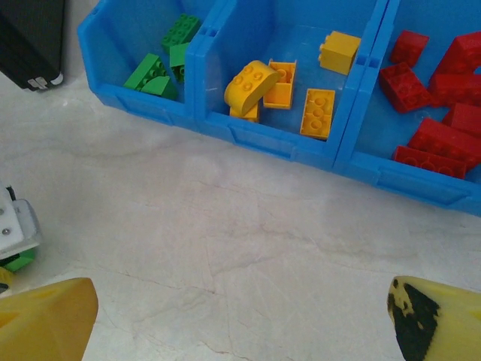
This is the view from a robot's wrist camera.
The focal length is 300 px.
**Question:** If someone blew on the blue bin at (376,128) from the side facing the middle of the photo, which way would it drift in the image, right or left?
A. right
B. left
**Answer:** A

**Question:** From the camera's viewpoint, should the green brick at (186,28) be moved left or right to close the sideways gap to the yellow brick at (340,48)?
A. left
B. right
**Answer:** B

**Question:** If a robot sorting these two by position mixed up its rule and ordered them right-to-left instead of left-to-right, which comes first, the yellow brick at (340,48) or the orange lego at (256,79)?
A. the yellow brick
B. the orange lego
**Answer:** A

